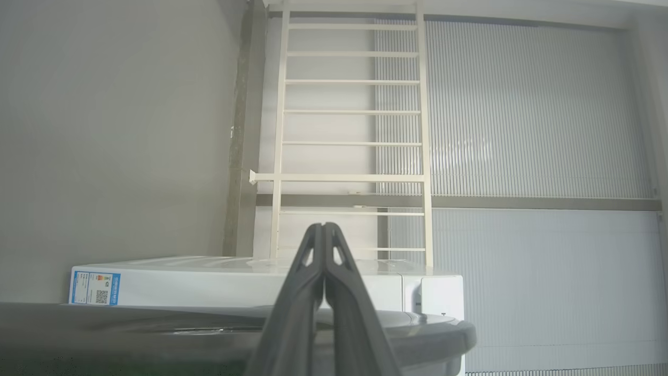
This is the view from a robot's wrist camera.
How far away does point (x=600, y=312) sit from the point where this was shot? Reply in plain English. The photo places point (x=600, y=312) at a depth of 122 cm.
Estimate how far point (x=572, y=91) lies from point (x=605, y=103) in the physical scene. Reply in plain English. A straight line from point (x=605, y=103) to point (x=572, y=91) would be 18 cm long.
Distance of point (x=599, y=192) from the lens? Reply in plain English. The z-distance from the camera to point (x=599, y=192) is 125 cm.
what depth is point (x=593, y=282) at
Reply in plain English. Point (x=593, y=282) has a depth from the camera of 123 cm.
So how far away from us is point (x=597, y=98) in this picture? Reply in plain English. From the viewpoint of this photo, point (x=597, y=98) is 128 cm away.
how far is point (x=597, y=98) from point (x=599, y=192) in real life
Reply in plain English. From point (x=599, y=192) to point (x=597, y=98) it is 48 cm.
